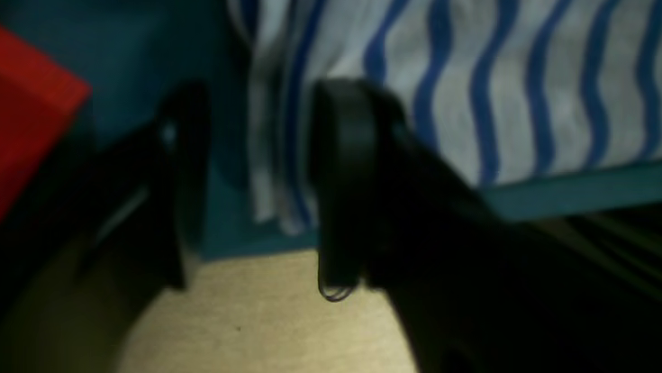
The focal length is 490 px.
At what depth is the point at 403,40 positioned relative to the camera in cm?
12.1

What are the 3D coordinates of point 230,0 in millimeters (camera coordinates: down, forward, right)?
(-44, 111, -24)

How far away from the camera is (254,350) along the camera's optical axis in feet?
3.554

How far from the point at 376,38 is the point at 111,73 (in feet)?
0.224

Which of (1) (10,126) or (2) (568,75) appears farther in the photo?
(2) (568,75)

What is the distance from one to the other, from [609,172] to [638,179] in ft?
0.045

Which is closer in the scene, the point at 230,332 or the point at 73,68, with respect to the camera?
the point at 73,68

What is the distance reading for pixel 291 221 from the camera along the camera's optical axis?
0.138 meters

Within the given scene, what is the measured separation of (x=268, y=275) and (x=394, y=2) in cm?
95.8

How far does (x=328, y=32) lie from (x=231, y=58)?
0.104ft

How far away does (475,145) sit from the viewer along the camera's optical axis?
133 millimetres

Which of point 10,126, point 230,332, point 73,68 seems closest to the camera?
point 10,126

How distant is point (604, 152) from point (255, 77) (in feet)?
0.337

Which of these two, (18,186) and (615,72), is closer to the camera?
(18,186)

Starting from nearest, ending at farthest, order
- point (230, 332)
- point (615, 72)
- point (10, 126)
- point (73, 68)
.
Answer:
point (10, 126) < point (73, 68) < point (615, 72) < point (230, 332)

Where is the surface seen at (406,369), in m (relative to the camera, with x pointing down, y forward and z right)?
(0.434, 1.218, 0.174)

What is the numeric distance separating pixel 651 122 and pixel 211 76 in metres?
0.129

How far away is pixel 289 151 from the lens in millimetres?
124

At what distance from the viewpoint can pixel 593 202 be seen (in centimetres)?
18.2

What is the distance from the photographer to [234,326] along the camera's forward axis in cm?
105.0

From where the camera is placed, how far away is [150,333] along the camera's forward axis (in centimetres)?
100.5

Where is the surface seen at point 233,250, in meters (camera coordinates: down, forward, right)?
(0.019, 0.148, -0.030)

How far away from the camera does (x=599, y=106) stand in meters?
0.146
